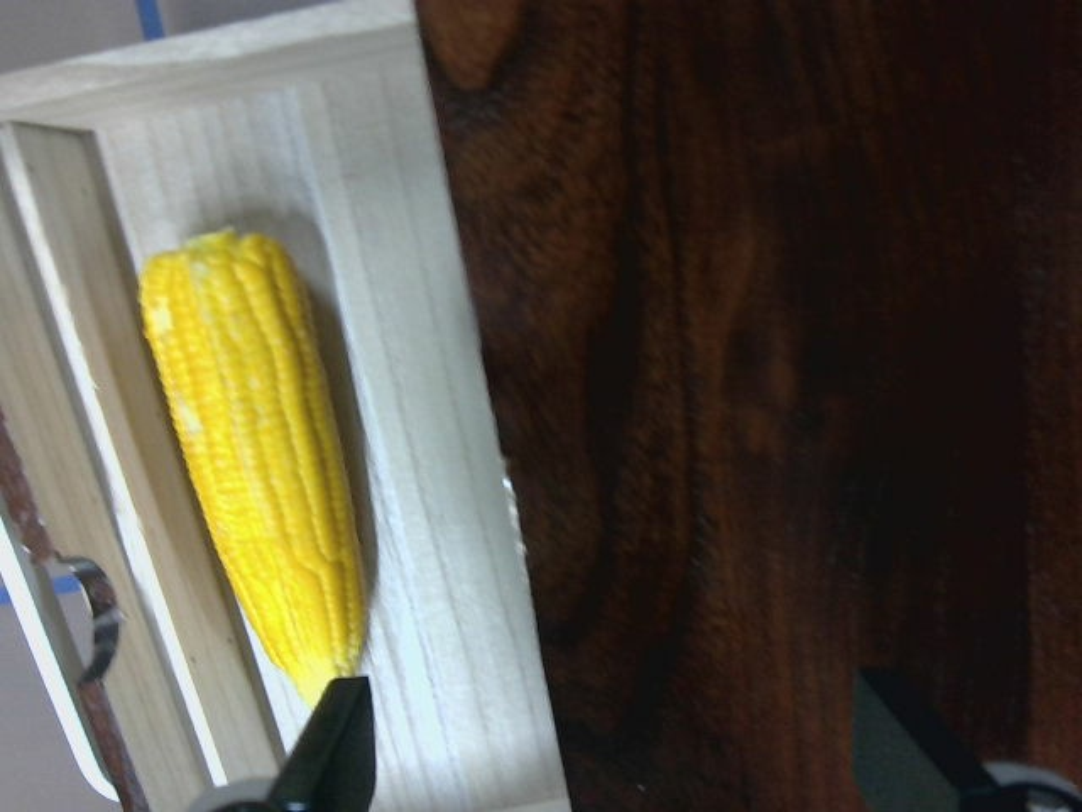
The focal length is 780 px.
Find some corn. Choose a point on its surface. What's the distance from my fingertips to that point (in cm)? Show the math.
Where the fingertips would meet: pixel (606, 690), depth ≈ 16.0 cm
Corn: pixel (224, 300), depth ≈ 24.2 cm
Ahead = object depth - fingertip depth = 24.2 - 16.0 = 8.2 cm
Right of the fingertips ≈ -11.2 cm
Down from the fingertips ≈ -9.1 cm
Total distance = sqrt(ahead^2 + right^2 + down^2) = sqrt(8.2^2 + (-11.2)^2 + (-9.1)^2) = 16.6 cm
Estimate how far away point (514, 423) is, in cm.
21.2
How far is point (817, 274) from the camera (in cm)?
20.8
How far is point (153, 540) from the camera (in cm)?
27.0
